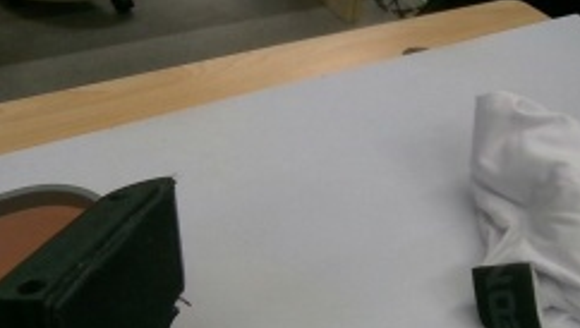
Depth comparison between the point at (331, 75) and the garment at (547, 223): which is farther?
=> The point at (331, 75) is deeper.
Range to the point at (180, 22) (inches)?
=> Maybe 69.1 in.
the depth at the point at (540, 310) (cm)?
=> Roughly 30.6 cm.
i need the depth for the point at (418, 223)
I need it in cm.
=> The point at (418, 223) sits about 37.4 cm away.
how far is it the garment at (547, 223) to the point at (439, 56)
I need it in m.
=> About 0.287 m apart.
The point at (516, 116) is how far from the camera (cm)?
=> Estimated at 34.6 cm.
